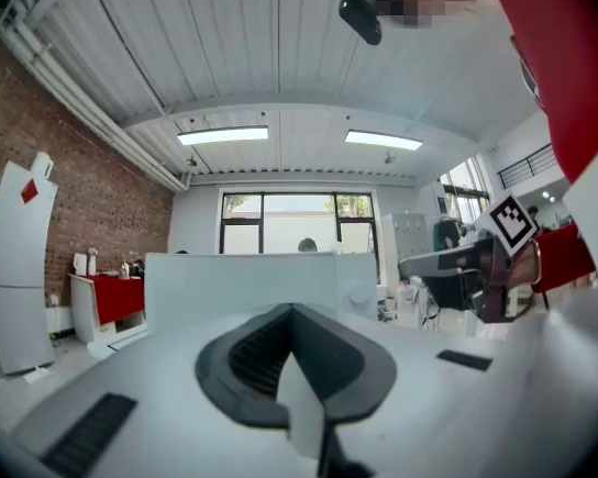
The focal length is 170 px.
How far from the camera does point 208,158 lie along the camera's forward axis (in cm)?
257.5

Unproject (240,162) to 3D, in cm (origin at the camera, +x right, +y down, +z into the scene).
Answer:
(-110.4, -144.7, 280.1)

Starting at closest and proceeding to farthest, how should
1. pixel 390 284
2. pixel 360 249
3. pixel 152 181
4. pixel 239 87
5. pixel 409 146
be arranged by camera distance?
pixel 239 87 → pixel 409 146 → pixel 152 181 → pixel 390 284 → pixel 360 249

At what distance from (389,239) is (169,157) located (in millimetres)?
4462

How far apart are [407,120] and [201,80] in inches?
96.91

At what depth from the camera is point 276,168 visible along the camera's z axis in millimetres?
3128

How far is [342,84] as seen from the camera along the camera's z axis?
135.3 centimetres

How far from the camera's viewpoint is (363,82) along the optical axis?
4.315ft

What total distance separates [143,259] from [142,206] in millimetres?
932

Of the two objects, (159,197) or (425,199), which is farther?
(425,199)

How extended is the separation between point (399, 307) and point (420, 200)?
2.67 meters

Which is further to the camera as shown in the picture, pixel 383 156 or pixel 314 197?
pixel 314 197

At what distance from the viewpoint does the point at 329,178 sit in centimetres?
331.6

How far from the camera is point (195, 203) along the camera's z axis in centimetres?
306.4

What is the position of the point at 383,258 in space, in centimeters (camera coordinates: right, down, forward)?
(182.5, 44.8, 342.1)

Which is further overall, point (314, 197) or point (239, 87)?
point (314, 197)

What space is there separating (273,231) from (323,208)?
1.22 meters

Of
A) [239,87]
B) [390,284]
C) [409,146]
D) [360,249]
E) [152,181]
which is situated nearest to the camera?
[239,87]

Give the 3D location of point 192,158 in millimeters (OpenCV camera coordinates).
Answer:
(-1595, -1194, 2037)

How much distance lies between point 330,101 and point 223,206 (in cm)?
289.5

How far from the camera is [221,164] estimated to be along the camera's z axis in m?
2.81

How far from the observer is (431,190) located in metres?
3.67

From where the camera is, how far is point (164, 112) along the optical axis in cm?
124.0
